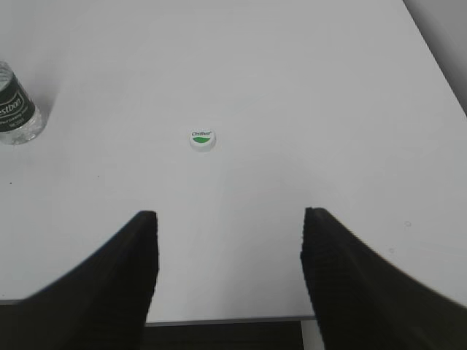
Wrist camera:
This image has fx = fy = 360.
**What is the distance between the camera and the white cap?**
The image puts the white cap at a depth of 44.1 cm.

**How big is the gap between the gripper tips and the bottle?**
The distance from the fingertips to the bottle is 41.3 cm.

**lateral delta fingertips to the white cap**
The sideways correction needed to align the end effector with the white cap is 3.1 cm to the left.

